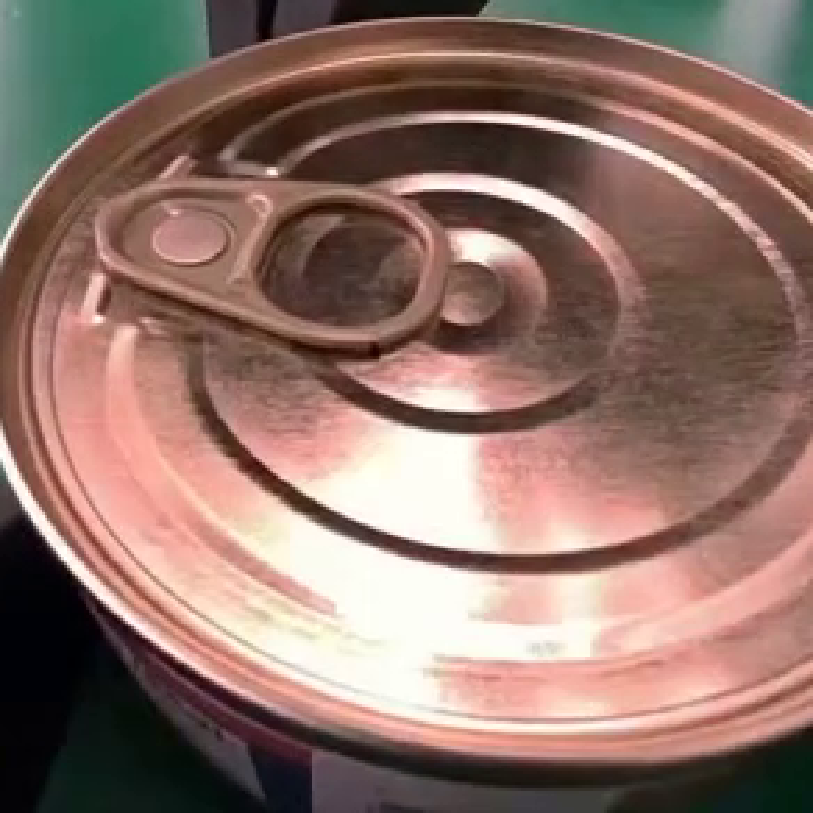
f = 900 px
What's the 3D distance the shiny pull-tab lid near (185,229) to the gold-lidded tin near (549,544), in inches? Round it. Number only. 2
